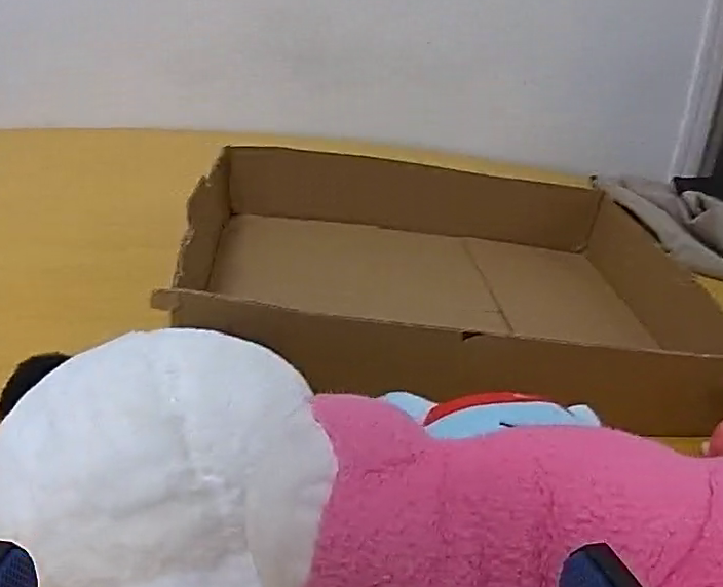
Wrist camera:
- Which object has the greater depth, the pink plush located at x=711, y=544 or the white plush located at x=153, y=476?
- the white plush
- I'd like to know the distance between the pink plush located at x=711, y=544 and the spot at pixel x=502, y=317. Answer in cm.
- 43.3 cm
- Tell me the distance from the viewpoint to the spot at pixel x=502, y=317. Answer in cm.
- 57.7 cm
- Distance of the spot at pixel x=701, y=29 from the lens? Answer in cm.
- 107.8 cm
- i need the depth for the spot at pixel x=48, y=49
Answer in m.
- 0.913 m
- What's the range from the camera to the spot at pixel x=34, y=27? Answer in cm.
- 88.7 cm
